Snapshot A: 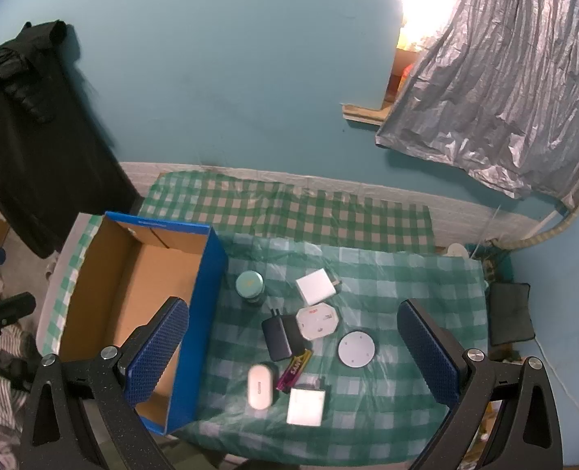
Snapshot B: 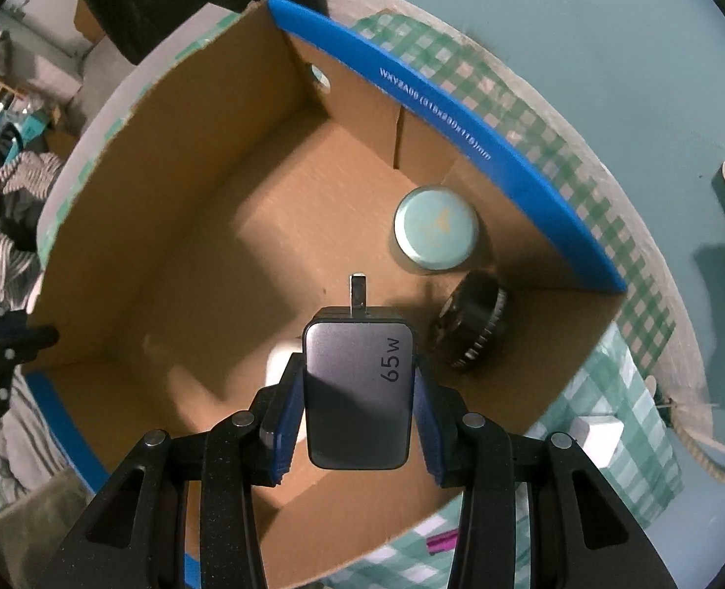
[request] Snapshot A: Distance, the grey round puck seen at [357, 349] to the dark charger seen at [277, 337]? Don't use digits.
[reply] Twelve centimetres.
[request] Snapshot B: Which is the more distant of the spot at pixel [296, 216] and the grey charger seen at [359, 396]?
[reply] The spot at pixel [296, 216].
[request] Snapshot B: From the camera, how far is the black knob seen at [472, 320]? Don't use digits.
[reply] Fifteen centimetres.
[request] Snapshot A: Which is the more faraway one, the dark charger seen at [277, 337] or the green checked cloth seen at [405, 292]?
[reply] The green checked cloth.
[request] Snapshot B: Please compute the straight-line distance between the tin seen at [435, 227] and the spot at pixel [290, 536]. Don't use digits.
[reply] Twenty-two centimetres.
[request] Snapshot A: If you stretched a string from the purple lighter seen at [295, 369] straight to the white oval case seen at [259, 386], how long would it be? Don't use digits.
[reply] Six centimetres.
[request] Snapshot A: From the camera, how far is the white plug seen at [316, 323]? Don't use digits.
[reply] Thirty-seven centimetres.
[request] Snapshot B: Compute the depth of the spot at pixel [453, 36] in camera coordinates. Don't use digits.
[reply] Twenty centimetres.
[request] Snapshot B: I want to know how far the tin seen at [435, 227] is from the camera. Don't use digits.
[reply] Fourteen centimetres.
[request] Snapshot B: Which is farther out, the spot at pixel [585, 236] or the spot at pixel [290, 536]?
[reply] The spot at pixel [290, 536].
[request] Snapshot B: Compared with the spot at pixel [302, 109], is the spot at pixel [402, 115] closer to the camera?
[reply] Yep.
